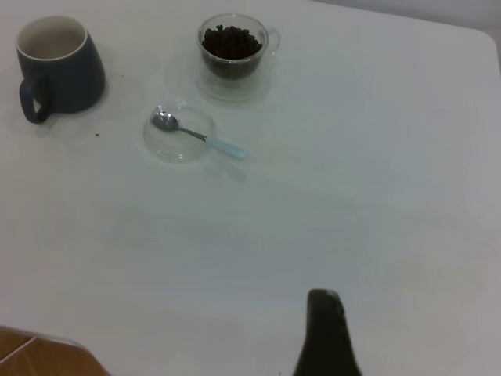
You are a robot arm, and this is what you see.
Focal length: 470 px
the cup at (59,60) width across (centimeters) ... 9
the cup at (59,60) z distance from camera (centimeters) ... 52
